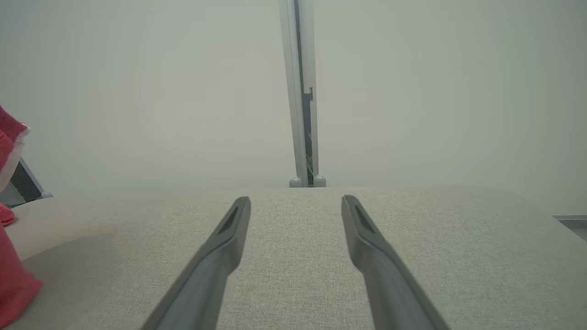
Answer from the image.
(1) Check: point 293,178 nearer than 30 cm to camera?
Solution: no
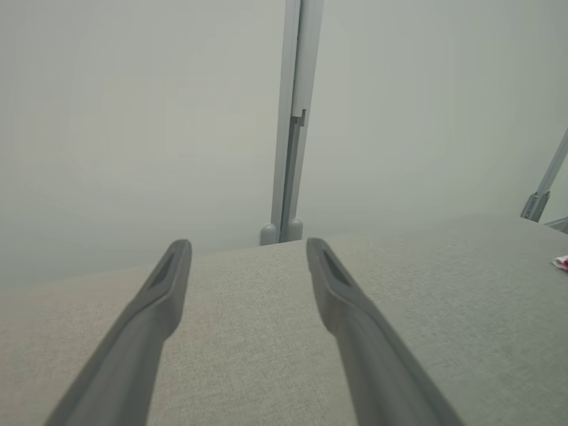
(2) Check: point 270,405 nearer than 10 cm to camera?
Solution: no
